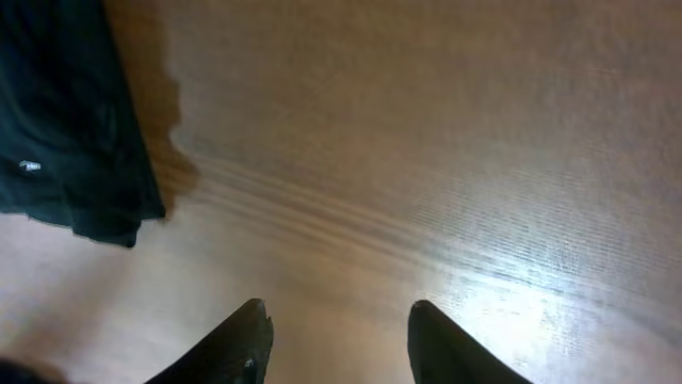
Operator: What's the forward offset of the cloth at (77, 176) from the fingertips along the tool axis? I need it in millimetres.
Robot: To be level with the cloth at (77, 176), the gripper must still advance 135 mm.
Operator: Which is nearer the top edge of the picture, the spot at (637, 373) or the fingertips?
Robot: The fingertips are closer to the top edge than the spot at (637, 373).
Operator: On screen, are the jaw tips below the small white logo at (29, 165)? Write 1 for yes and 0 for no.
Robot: 1.
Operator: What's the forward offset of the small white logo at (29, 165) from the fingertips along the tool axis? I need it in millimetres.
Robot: To be level with the small white logo at (29, 165), the gripper must still advance 148 mm.
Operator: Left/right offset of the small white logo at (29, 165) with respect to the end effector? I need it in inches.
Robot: The off-center distance of the small white logo at (29, 165) from the gripper centerline is 8.4 in left.
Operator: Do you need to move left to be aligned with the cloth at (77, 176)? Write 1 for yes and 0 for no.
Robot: 1
